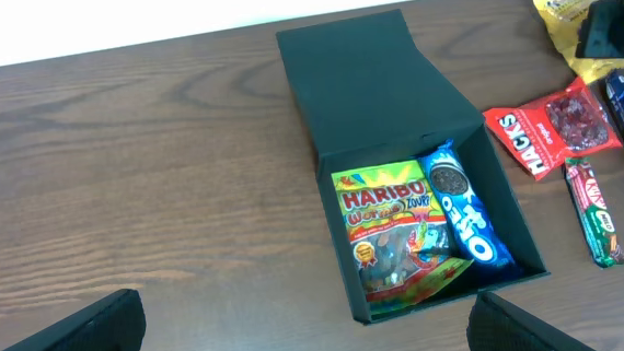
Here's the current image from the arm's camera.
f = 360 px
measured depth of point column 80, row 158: 0.467 meters
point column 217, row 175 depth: 0.467 meters
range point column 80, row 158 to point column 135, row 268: 0.172 meters
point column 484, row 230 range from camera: 0.413 meters
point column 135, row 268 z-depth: 0.424 meters
